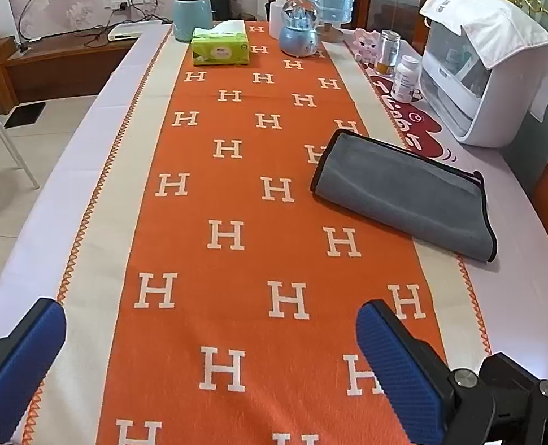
The green tissue box at column 220, row 46 and the orange H-patterned runner at column 243, row 216: which is further from the camera? Answer: the green tissue box
Could you estimate how far the spot at pixel column 501, row 248 is from the camera in cm? Answer: I'd say 48.9 cm.
How far does the camera sit from the snow globe at column 299, row 33 in cm? Answer: 80.4 cm, roughly.
what is distance of the white appliance at column 474, row 86 to the camera
I need it in cm. Answer: That's 57.4 cm.
Which has more distance from the camera: the kettle at column 192, row 14 or the folded grey towel at column 401, row 193? Answer: The kettle is the farther one.
